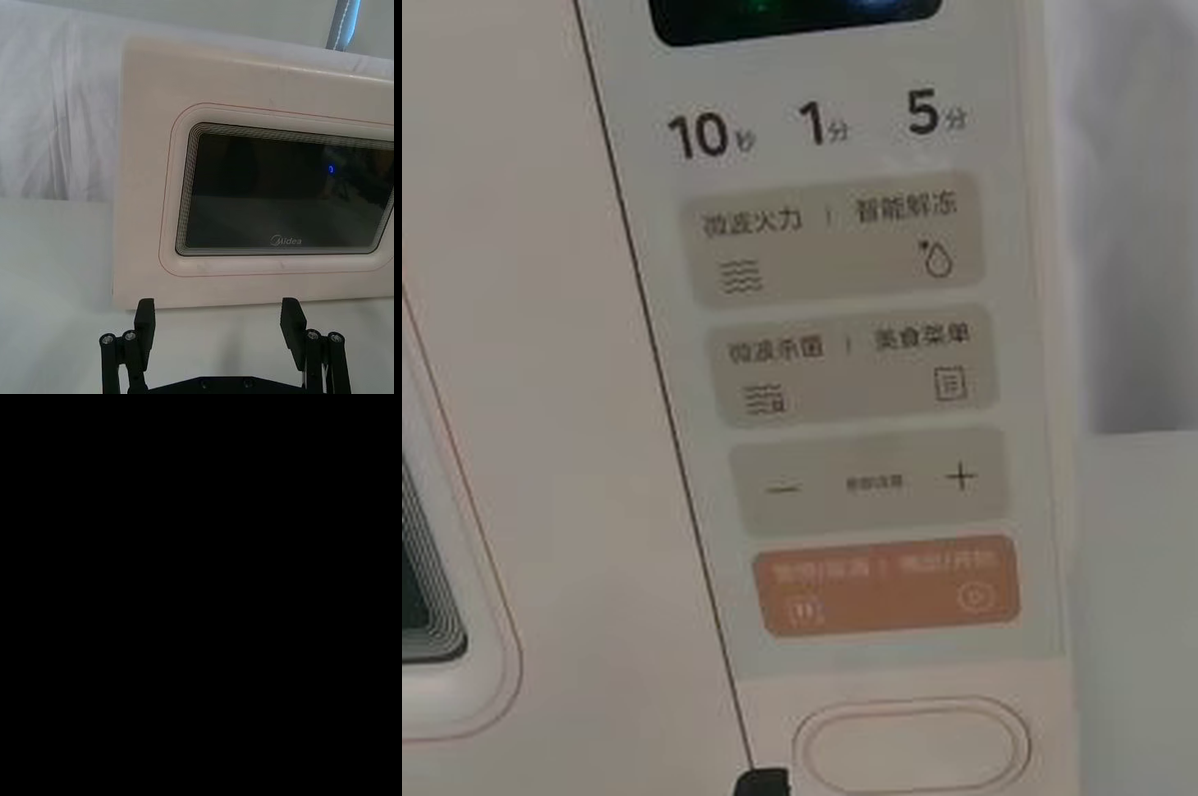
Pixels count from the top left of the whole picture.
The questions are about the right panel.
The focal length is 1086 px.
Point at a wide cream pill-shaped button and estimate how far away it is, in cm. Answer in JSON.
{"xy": [915, 747], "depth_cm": 26.4}
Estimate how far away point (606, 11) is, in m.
0.195
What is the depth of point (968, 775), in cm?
26.8
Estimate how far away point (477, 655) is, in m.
0.259
